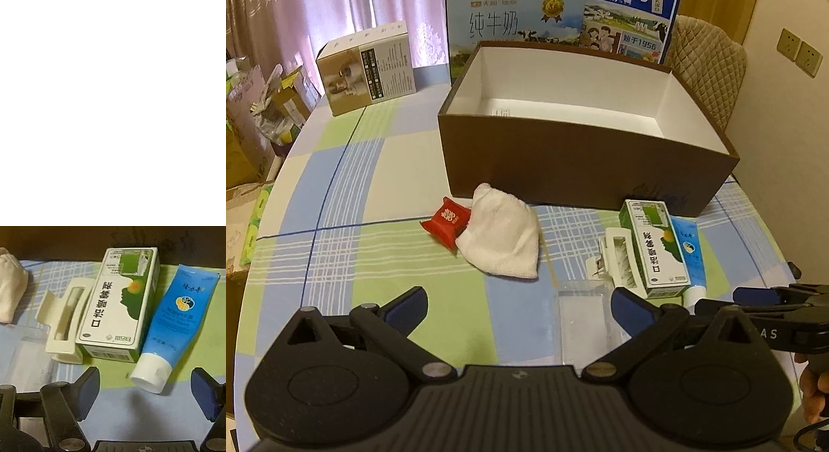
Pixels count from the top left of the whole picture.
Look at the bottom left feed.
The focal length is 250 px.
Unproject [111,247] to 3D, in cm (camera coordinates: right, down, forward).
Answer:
(-0.3, -9.9, 26.2)

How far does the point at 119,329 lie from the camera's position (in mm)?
206

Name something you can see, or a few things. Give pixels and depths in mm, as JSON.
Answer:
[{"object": "blue tube", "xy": [175, 320], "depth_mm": 216}]

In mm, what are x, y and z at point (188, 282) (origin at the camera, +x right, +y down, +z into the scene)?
(75, -56, 239)

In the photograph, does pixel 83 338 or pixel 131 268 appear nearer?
pixel 83 338

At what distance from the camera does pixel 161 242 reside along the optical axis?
234 mm

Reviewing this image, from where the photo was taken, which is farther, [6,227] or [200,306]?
[6,227]

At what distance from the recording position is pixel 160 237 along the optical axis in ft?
0.74

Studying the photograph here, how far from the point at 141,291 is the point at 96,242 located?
8.8 cm

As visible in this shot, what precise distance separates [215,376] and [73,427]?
0.519ft

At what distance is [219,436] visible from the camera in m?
0.06

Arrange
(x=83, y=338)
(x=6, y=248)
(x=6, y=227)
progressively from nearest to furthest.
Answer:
(x=83, y=338)
(x=6, y=227)
(x=6, y=248)

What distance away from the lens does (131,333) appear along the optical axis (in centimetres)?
20.1

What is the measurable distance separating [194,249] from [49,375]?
19.1 cm

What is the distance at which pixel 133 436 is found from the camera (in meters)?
0.19

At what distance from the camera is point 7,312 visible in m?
0.27

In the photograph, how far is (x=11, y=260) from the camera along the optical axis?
283 mm

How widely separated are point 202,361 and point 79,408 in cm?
13.6
